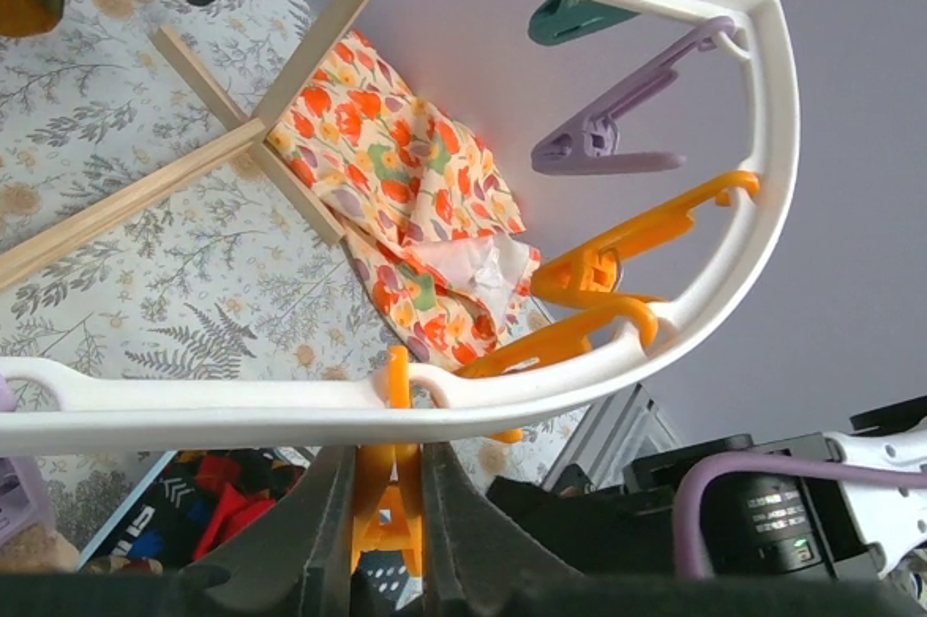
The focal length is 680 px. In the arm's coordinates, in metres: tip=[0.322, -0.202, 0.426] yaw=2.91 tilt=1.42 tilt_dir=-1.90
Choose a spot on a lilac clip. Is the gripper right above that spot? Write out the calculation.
Lilac clip: at (575, 153)
Where the gripper would land: (390, 439)
Gap right in the picture ≈ 0.069 m
Gap up in the picture ≈ 0.120 m
Picture right, in the arm's axes = (cos(yaw), sin(yaw)) = (cos(2.91), sin(2.91)) = (-0.973, 0.230)
Picture up, in the arm's axes = (-sin(yaw), cos(yaw)) = (-0.230, -0.973)
Move = gap right * picture right + gap up * picture up = 0.069 * (-0.973, 0.230) + 0.120 * (-0.230, -0.973) = (-0.095, -0.101) m
Target = tip + move = (0.322, -0.202) + (-0.095, -0.101) = (0.227, -0.303) m
Length of the move = sqrt((-0.095)^2 + (-0.101)^2) = 0.139 m
Lined up (within 0.02 m)? 0.139 >= 0.02, so no
